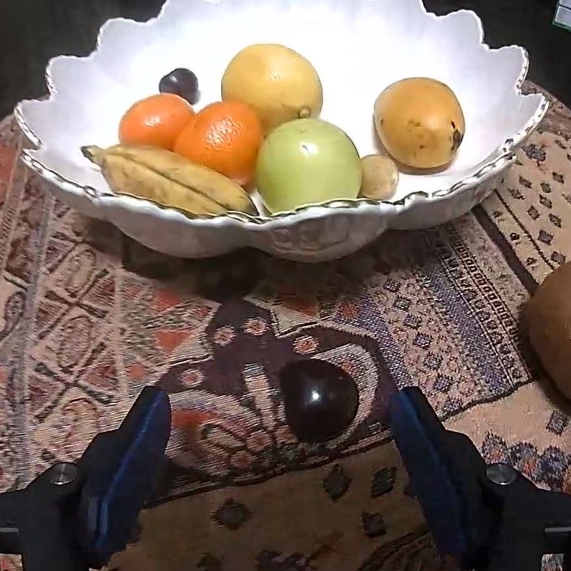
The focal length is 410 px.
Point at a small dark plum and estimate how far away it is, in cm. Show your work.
Position in the image: (318, 399)
Endpoints: (283, 405), (358, 392)
Apparent span = √((358 − 283)² + (405 − 392)²) = 76 px
Actual span ≈ 2.6 cm
Depth = focal length × actual span / apparent span = 410 × 2.6 / 76 = 14.0 cm
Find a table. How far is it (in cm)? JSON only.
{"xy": [16, 368], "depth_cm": 16.2}
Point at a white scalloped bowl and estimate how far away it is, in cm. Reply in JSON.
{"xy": [421, 18], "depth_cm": 24.0}
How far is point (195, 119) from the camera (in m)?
0.189
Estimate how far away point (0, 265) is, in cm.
20.2
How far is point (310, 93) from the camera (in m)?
0.199
